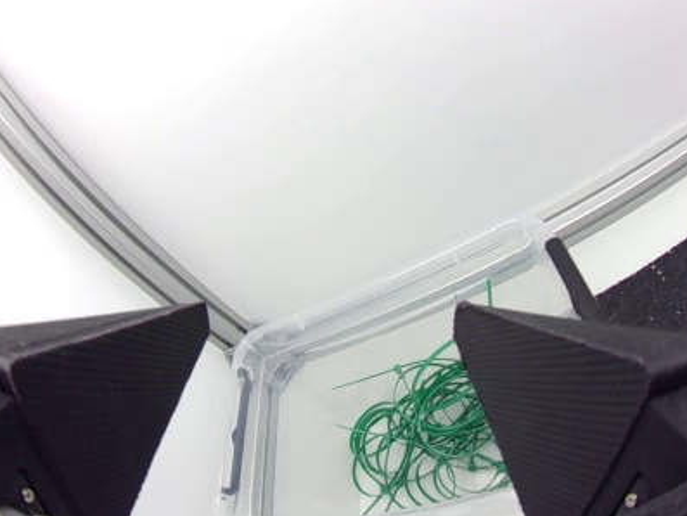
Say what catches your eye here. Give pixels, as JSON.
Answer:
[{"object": "transparent bin", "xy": [397, 288]}]

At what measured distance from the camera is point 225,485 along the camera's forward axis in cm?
26.0

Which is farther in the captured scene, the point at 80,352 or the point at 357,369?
the point at 357,369

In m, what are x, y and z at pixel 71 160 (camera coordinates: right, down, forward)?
(-0.303, -0.100, 0.352)

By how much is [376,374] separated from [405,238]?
16.8 centimetres

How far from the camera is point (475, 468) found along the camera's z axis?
0.312 meters

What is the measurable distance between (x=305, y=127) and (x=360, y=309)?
0.239 metres

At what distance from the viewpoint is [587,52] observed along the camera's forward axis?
11.68 inches

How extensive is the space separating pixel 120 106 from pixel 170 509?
42.2 cm

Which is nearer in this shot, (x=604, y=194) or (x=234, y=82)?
(x=234, y=82)

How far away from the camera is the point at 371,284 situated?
0.481 meters

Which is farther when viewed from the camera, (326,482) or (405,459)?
(326,482)

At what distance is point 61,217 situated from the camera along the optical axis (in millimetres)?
352

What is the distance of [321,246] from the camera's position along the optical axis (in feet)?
1.492

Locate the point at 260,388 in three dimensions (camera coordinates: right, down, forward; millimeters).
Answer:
(-109, 177, 498)

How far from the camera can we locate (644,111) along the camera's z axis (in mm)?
339

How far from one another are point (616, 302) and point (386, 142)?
28.7 cm

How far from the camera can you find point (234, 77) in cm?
31.2
